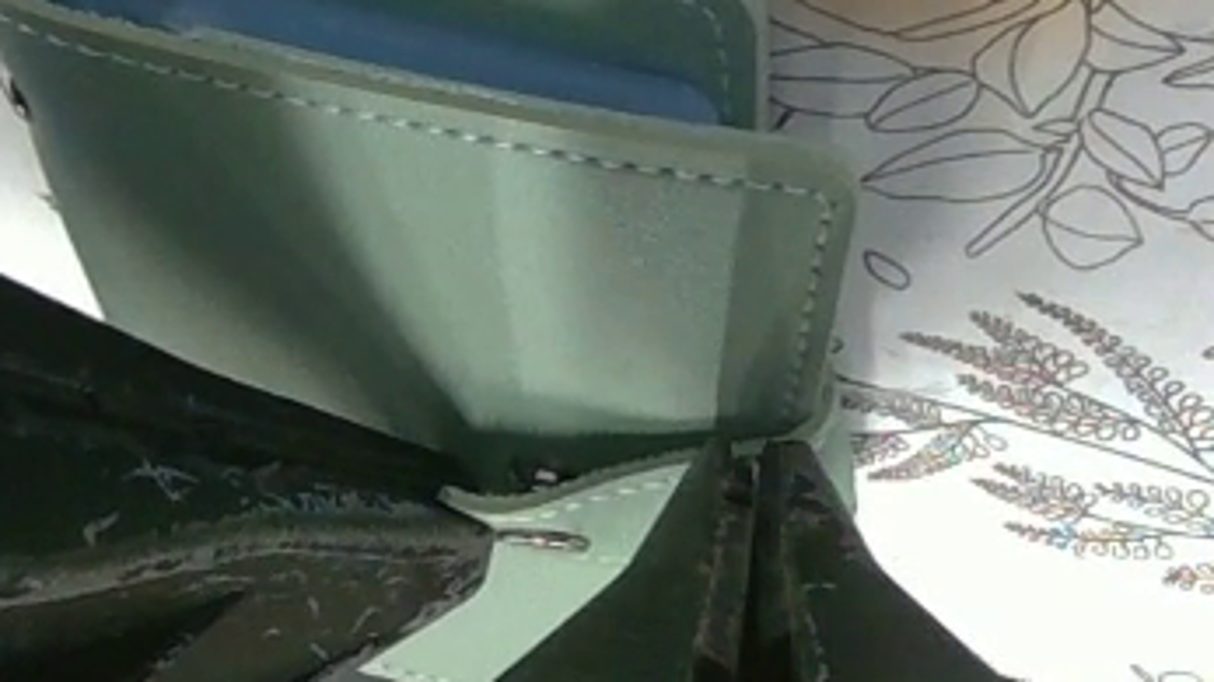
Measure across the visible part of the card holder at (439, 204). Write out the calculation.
Physical size ≈ 7.6 cm
Edge pixels: (32, 133), (840, 260)
Apparent size = sqrt((840 - 32)^2 + (260 - 133)^2) = 818 px
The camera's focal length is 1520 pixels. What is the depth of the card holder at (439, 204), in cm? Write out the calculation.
Distance = focal length * physical size / apparent size = 1520 * 7.6 / 818 = 14.1 cm
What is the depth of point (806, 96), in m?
0.136
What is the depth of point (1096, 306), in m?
0.144
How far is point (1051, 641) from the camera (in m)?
0.183
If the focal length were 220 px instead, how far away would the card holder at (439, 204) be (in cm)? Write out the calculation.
Distance = focal length * physical size / apparent size = 220 * 7.6 / 818 = 2.0 cm
